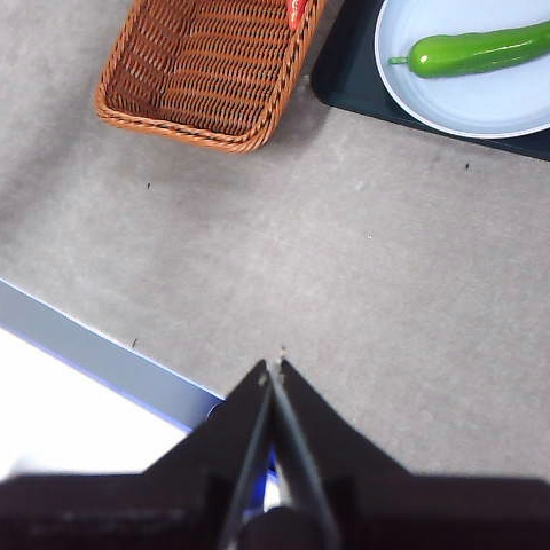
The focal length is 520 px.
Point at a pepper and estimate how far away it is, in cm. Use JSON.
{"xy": [473, 52], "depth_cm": 40.4}
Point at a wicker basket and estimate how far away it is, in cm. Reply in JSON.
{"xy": [201, 71], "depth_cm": 51.5}
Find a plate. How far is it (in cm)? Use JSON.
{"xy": [521, 100], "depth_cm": 40.9}
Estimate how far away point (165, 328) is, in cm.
47.5
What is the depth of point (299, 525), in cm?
7.3
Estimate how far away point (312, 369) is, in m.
0.42
